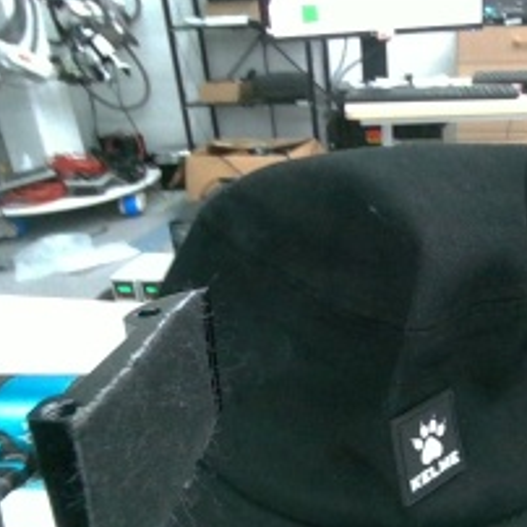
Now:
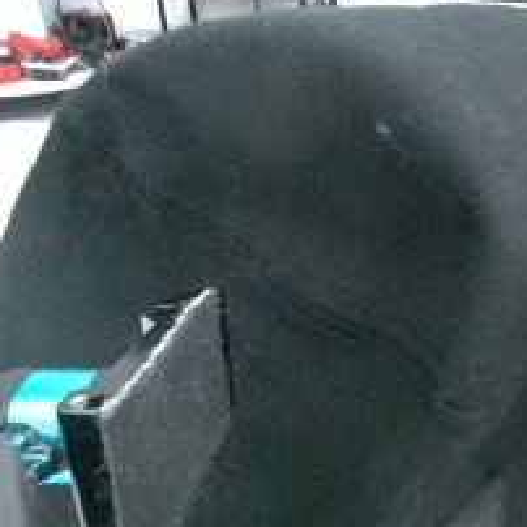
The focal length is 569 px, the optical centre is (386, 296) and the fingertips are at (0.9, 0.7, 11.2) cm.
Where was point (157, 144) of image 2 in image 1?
[252, 228]
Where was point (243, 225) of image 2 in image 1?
[299, 268]
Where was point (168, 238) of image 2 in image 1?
[255, 281]
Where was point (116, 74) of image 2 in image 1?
[232, 192]
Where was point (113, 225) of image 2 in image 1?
[224, 275]
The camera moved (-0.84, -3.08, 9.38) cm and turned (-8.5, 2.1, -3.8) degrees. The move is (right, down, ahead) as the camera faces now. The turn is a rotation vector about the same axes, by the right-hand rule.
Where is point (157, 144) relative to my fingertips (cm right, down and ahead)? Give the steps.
Match in image 1: (252, 228)
Lens distortion: small
With the camera's turn undone = (252, 228) rotated by (8.5, -2.1, 3.8) degrees = (233, 129)
Shift in x = 233 - 157 = 76 px
Pixels from centre = 233 - 386 = -153 px
Depth = (focal length * move right - pixels from centre * move ahead) / shift = (569 * (-0.84) - (-153) * 9.38) / 76 = (-477.96 - (-1435.14)) / 76 = 957.18 / 76 = 12.6 cm
Right of the camera = (x - centre x) * depth / focal length = (157 - 386) * 12.6 / 569 = -5.1 cm
Down from the camera = (y - centre y) * depth / focal length = (144 - 296) * 12.6 / 569 = -3.4 cm
Offset = (right, down, depth) - fingertips = (-5.1, -3.4, 12.6) - (0.9, 0.7, 11.2) = (-6.0, -4.1, 1.4) cm
Would the fingertips close on that exact spot? no
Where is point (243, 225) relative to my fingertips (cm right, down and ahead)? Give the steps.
Match in image 1: (299, 268)
Lens distortion: small
With the camera's turn undone = (299, 268) rotated by (8.5, -2.1, 3.8) degrees = (281, 175)
Shift in y = 175 - 225 = -50 px
Pixels from centre = 175 - 296 = -121 px
Depth = (focal length * move down - pixels from centre * move ahead) / shift = (569 * (-3.08) - (-121) * 9.38) / (-50) = (-1752.52 - (-1134.98)) / (-50) = -617.54 / (-50) = 12.4 cm
Right of the camera = (x - centre x) * depth / focal length = (243 - 386) * 12.4 / 569 = -3.1 cm
Down from the camera = (y - centre y) * depth / focal length = (225 - 296) * 12.4 / 569 = -1.5 cm
Offset = (right, down, depth) - fingertips = (-3.1, -1.5, 12.4) - (0.9, 0.7, 11.2) = (-4.0, -2.2, 1.2) cm
Would the fingertips close on that exact spot? no
